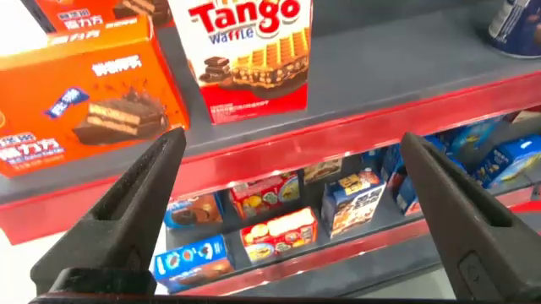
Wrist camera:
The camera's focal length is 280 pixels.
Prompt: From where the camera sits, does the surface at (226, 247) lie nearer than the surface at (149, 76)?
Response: no

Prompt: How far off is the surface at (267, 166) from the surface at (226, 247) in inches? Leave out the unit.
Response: 12.4

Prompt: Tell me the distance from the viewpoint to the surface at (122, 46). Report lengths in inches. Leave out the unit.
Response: 7.5

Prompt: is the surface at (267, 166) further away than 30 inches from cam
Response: no

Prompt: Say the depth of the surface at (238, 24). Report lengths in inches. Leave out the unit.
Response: 7.7

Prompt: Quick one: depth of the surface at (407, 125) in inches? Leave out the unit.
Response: 11.1

